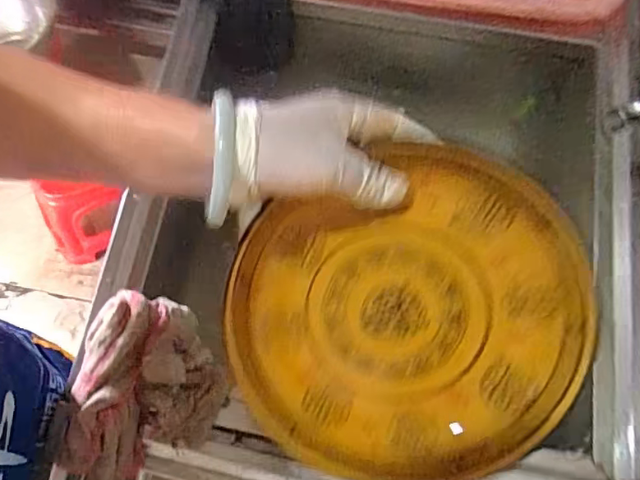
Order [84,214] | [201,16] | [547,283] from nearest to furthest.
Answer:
[547,283], [201,16], [84,214]

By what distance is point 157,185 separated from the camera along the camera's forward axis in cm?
33.9

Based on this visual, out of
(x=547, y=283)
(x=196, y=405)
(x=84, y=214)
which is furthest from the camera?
(x=84, y=214)

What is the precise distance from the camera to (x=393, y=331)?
0.388m

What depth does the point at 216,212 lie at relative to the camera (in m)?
0.343

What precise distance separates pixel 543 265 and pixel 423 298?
7.3 centimetres

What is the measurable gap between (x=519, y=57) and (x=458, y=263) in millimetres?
434

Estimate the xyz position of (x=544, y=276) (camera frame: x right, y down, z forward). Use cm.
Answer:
(13.7, 2.5, 36.9)

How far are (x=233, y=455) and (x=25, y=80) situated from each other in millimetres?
330

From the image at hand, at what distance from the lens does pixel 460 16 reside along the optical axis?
27.15 inches

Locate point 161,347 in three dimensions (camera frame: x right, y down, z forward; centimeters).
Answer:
(-13.4, 9.1, 44.3)

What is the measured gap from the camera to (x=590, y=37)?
700 millimetres

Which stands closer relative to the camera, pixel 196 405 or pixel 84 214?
pixel 196 405

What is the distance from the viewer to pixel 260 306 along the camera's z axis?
1.277ft

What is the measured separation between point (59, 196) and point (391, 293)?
103.5cm

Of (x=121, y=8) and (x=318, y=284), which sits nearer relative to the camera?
(x=318, y=284)

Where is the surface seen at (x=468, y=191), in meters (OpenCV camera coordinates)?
(0.088, -0.027, 0.362)

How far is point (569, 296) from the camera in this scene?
35.8 cm

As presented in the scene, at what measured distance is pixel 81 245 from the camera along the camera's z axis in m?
1.337

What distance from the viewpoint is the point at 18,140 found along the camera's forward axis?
13.58 inches

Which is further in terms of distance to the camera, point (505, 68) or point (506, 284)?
point (505, 68)

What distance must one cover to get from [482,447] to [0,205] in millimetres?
1342

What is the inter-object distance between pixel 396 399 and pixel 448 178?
15.3cm
